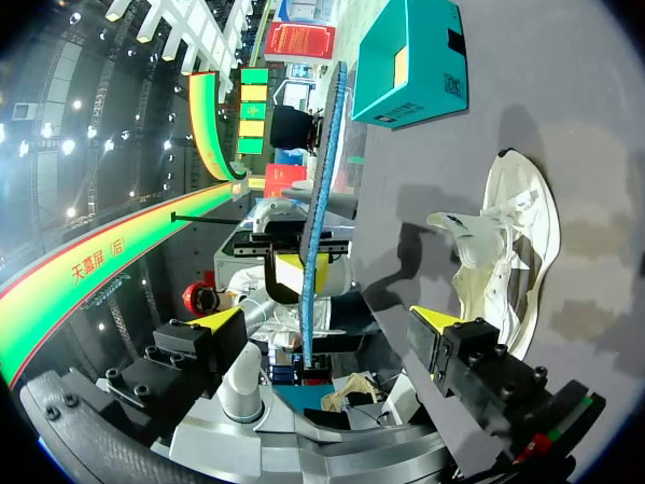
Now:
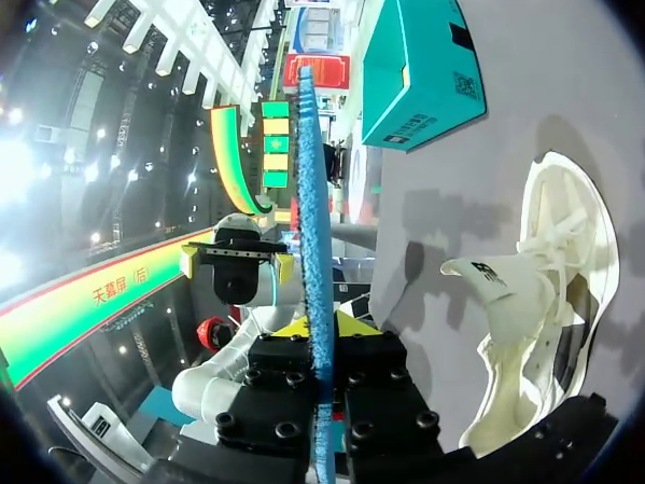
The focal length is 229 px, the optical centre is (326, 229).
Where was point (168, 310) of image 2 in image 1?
[143, 282]
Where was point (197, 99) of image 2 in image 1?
[176, 65]
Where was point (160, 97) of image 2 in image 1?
[139, 64]
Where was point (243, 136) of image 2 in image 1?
[220, 102]
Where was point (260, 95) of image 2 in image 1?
[239, 61]
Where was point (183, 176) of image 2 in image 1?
[159, 143]
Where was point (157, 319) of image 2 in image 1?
[133, 292]
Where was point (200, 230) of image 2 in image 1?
[175, 197]
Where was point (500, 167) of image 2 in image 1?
[473, 154]
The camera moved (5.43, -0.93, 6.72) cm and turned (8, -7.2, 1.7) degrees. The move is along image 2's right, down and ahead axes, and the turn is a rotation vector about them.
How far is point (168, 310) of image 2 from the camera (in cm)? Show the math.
Same point in image 1: (143, 282)
Lens distortion: too large to triangulate
Depth by eye ≈ 525.8 cm
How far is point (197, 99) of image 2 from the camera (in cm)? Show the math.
Same point in image 1: (176, 65)
Lens distortion: too large to triangulate
Depth by eye ≈ 557.5 cm
